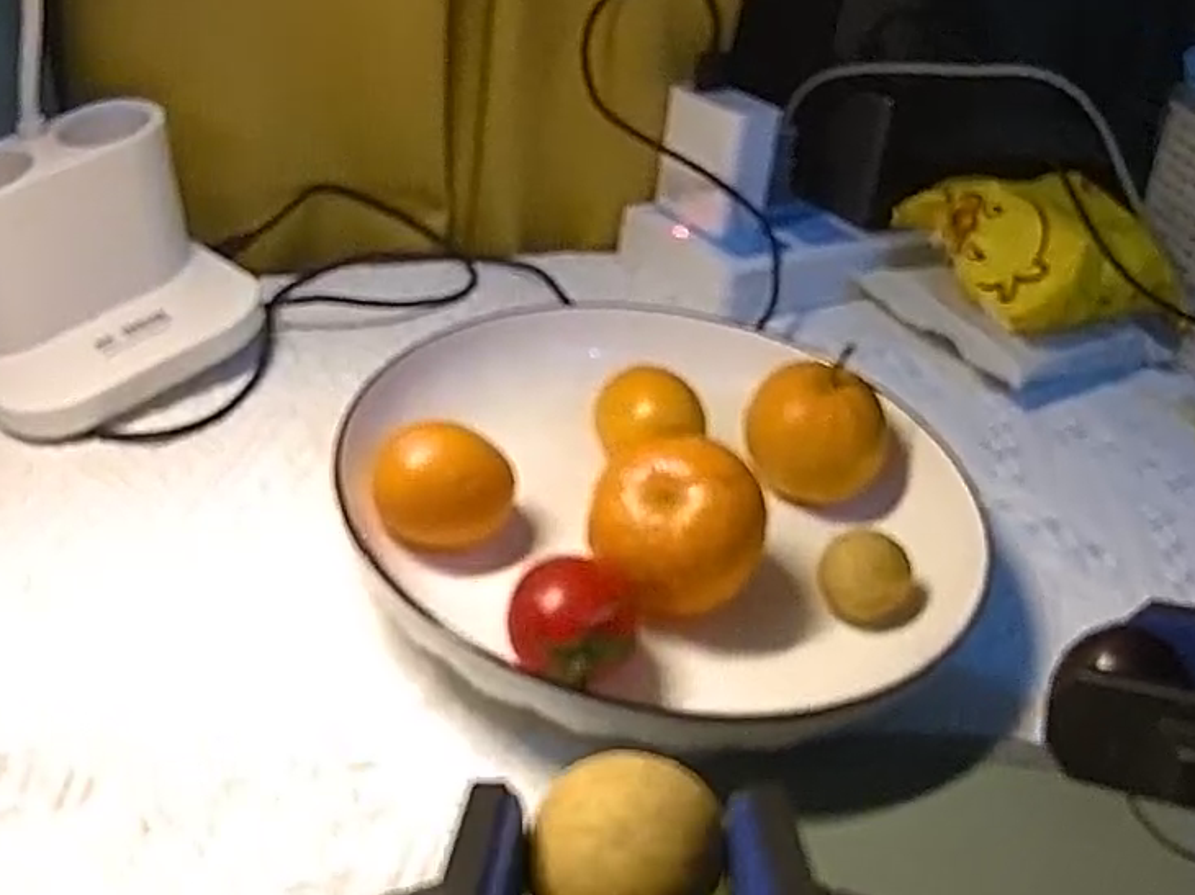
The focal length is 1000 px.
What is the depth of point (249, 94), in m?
0.33
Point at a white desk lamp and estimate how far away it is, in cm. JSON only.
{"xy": [85, 298], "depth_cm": 29.9}
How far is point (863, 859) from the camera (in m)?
0.21
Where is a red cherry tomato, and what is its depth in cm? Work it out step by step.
Location: (567, 609)
Edges: (513, 600), (635, 642)
Span in the image = sqrt((635 - 513)^2 + (642 - 600)^2) = 129 px
Physical span ≈ 2.8 cm
Distance from the camera = focal length * physical span / span in the image = 1000 * 2.8 / 129 = 21.7 cm
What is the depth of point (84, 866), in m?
0.18
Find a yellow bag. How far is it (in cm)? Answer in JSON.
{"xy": [1022, 254], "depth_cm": 37.9}
